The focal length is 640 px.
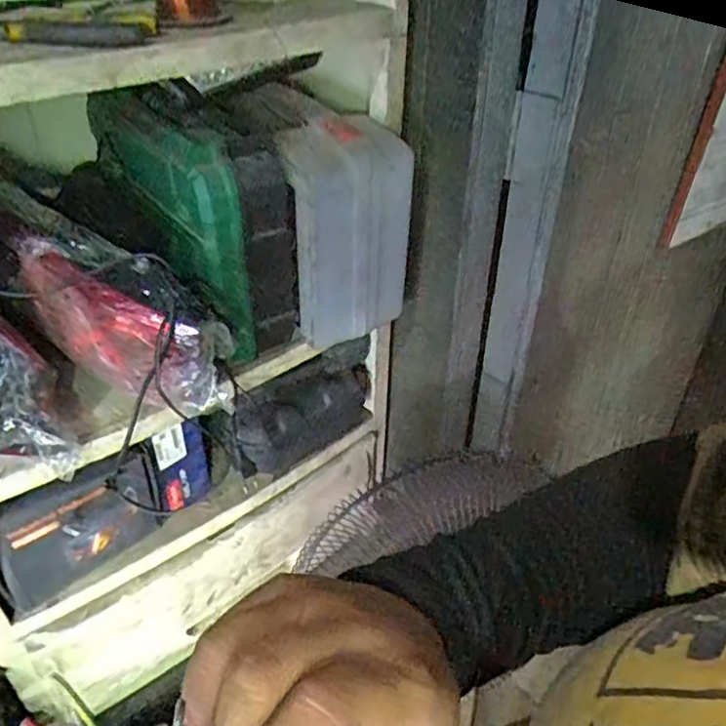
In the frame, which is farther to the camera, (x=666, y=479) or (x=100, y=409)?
(x=100, y=409)

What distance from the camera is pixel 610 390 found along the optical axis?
1189mm

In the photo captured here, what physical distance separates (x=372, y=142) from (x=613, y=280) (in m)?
0.509

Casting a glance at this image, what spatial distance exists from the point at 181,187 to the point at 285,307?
0.612 ft

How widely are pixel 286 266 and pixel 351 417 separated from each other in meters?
0.342

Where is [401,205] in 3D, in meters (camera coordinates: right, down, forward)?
(0.047, -0.191, 0.772)

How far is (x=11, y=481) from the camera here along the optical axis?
64.0 cm

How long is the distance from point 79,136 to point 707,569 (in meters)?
0.881

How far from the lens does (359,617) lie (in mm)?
214

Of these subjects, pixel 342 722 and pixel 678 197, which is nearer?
pixel 342 722

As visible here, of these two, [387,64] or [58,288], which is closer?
[58,288]

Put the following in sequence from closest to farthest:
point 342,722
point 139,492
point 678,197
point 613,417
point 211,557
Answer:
point 342,722 < point 139,492 < point 211,557 < point 678,197 < point 613,417

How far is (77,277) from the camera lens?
0.598 metres

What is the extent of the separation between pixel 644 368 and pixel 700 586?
1025 millimetres

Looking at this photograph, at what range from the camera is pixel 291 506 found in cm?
95.2

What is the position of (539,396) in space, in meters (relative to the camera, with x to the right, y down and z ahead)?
(0.281, 0.054, 1.019)

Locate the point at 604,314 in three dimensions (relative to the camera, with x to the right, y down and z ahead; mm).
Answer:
(394, -79, 1041)

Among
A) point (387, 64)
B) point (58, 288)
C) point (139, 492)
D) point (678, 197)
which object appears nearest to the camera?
point (58, 288)

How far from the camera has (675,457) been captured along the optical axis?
0.359m

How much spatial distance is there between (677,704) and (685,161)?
0.937 m

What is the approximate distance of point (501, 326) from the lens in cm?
93.4

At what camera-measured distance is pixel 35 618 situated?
756mm

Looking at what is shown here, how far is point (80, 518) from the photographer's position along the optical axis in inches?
29.40
